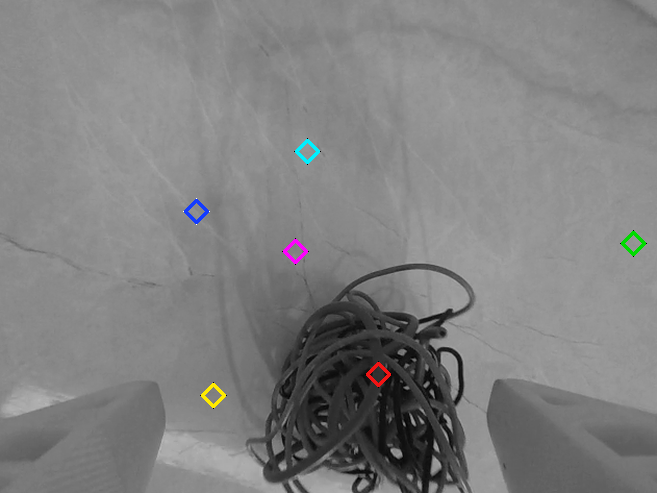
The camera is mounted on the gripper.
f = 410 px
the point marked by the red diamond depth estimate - 4.4 inches.
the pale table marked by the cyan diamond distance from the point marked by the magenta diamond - 1.4 inches.
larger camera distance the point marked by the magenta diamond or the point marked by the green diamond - The point marked by the green diamond.
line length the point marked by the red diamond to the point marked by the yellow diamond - 2.5 inches.
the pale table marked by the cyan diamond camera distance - 5.7 inches.
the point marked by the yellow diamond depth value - 5.6 inches.
